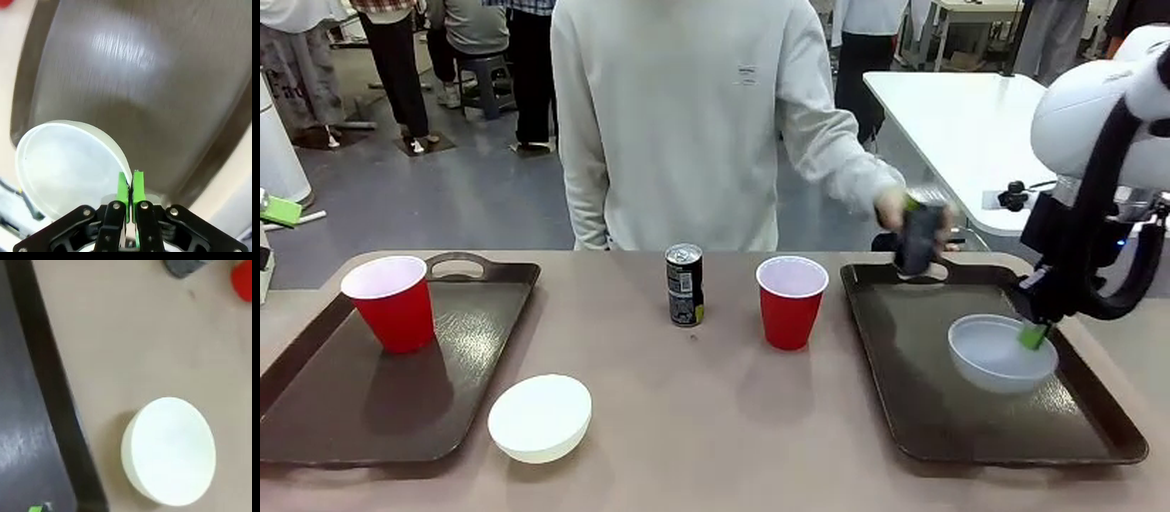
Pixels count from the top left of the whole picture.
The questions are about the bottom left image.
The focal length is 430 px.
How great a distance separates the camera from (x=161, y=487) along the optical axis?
422 mm

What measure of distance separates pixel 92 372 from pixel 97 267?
0.13 m

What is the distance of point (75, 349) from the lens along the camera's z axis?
459 millimetres

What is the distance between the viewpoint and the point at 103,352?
479mm

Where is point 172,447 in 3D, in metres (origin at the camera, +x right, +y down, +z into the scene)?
(0.048, 0.064, 0.447)

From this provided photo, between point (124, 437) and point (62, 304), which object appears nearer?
point (124, 437)

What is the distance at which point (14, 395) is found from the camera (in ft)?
1.33

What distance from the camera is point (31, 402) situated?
413 millimetres

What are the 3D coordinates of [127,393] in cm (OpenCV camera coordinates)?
(0.1, 0.8, 48.5)

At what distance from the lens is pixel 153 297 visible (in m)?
0.55

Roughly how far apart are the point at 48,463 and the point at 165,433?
0.404 ft

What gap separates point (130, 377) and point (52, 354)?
0.370ft

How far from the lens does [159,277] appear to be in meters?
0.56

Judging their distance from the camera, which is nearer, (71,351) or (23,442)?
(23,442)

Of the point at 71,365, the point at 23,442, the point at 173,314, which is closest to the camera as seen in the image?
the point at 23,442

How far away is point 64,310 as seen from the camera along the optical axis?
46.3 centimetres

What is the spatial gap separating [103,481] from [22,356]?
152 millimetres
